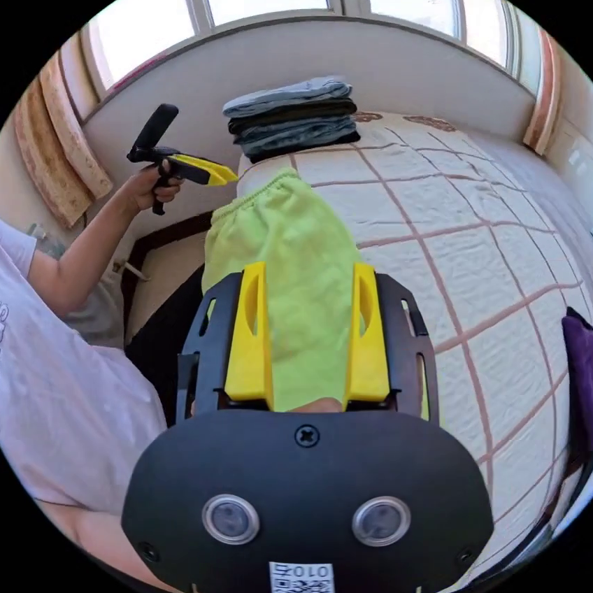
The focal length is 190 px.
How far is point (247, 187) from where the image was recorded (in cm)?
43.8

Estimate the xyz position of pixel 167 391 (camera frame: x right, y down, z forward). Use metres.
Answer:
(-0.270, 0.196, 0.328)

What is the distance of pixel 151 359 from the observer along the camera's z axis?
352 millimetres

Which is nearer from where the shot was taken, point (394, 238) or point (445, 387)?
point (445, 387)

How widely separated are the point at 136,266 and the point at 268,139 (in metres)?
1.51

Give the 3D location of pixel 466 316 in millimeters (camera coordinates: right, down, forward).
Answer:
(250, 32, 218)

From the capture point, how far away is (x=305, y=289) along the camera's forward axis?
24.9 centimetres

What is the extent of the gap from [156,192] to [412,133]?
0.84 metres

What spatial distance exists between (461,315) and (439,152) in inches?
22.80

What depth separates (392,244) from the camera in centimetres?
28.8

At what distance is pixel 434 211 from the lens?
1.015 feet

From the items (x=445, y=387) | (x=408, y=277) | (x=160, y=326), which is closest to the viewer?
(x=445, y=387)

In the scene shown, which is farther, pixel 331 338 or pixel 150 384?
pixel 150 384

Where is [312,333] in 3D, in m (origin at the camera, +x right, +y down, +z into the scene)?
(0.019, 0.043, 0.226)

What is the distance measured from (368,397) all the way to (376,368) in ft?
0.04

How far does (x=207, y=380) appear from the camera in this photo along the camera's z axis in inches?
2.57

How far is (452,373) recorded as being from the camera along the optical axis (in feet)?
0.63

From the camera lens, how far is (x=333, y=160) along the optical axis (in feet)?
1.40

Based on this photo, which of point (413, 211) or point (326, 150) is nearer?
point (413, 211)

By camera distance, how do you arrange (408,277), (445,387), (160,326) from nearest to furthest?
(445,387) → (408,277) → (160,326)

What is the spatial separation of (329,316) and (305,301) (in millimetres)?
36

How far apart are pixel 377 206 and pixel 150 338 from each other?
22.41 inches

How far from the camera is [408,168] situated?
38.4 centimetres
